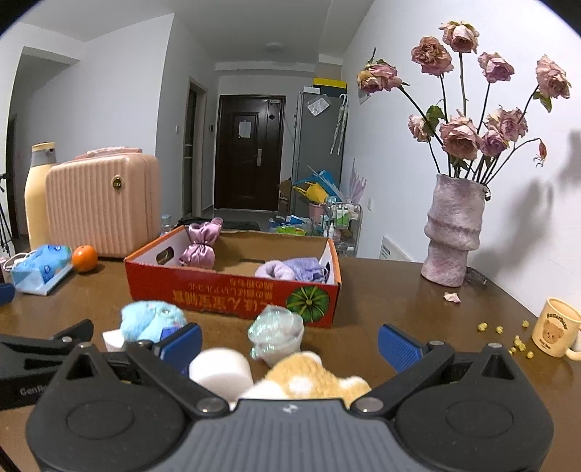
Depth to the purple satin pouch at (200, 244), please. Answer: ~507 mm
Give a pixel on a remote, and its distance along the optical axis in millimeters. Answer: not in this picture
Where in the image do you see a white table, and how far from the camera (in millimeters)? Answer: not in the image
What is the distance between the camera and pixel (418, 355)? Answer: ~93 mm
